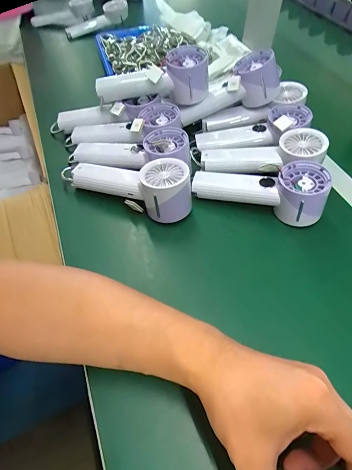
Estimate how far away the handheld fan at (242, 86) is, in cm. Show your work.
Endpoints: (180, 107), (280, 82)
True size ≈ 16.6 cm
Apparent size = sqrt((280 - 180)^2 + (107 - 82)^2) = 103 px
Focal length ≈ 300 px
Distance = focal length * true size / apparent size = 300 * 16.6 / 103 = 48.3 cm
